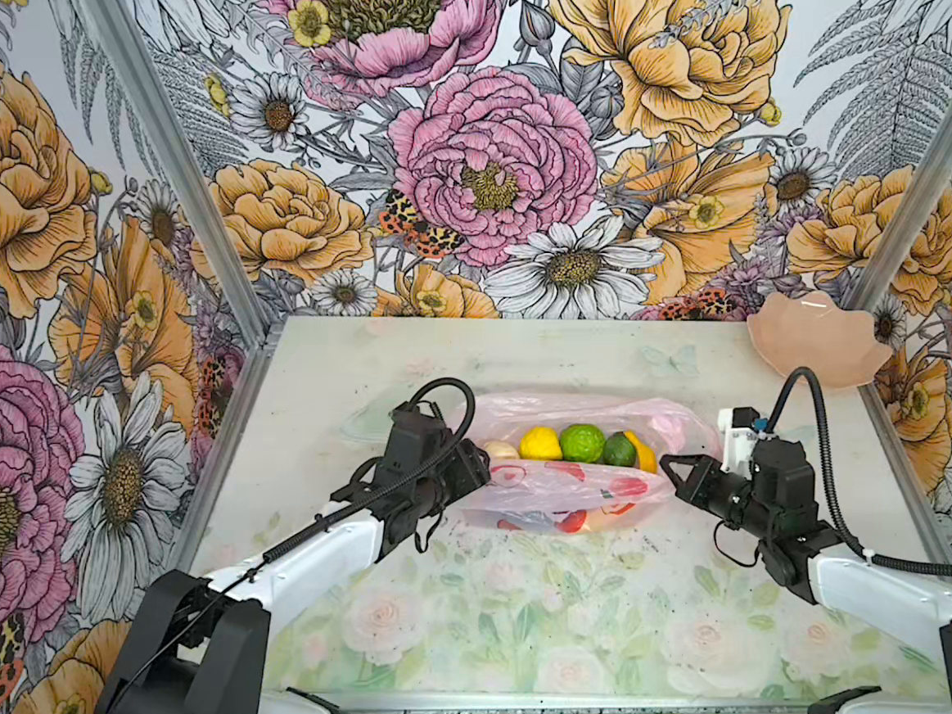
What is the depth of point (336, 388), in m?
1.147
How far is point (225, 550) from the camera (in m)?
0.937
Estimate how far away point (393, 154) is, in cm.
100.1
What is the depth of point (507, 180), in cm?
103.3
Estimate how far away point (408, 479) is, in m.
0.630
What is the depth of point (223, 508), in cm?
99.5
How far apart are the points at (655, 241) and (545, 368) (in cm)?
30.7
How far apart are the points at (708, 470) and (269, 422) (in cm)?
75.9
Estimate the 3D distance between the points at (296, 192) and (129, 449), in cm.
48.0
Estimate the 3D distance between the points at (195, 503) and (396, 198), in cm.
61.5
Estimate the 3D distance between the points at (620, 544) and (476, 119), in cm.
68.7
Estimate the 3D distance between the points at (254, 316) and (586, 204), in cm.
68.1
